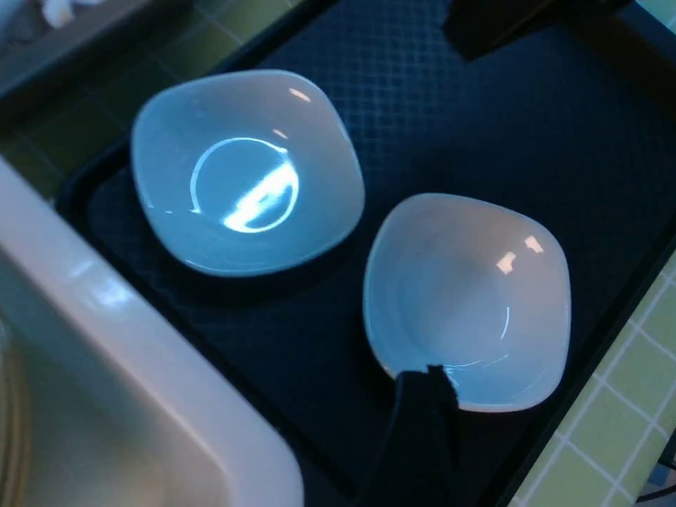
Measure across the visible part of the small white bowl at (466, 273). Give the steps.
Actual span ~ 12.7 cm
Edge pixels: (364, 288), (570, 319)
Span in pixels = sqrt((570 - 364)**2 + (319 - 288)**2) = 208 px
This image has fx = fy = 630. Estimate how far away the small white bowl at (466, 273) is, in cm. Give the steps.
Distance from the camera = focal length * actual span / span in pixels = 630 * 12.7 / 208 = 38.5 cm
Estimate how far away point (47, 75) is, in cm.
30.7
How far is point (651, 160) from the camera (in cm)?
46.9
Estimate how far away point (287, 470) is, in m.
0.207
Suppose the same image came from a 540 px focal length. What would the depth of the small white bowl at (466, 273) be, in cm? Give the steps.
Distance from the camera = focal length * actual span / span in pixels = 540 * 12.7 / 208 = 33.0 cm
